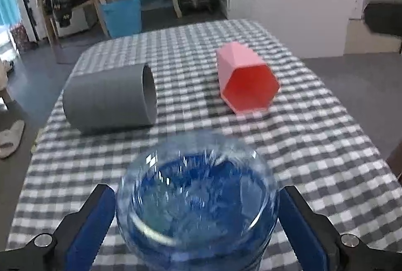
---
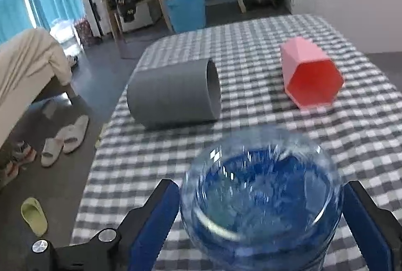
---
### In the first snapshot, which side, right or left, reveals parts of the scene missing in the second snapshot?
right

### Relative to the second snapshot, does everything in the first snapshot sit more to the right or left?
left

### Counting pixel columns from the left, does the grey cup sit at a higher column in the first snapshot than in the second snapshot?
no

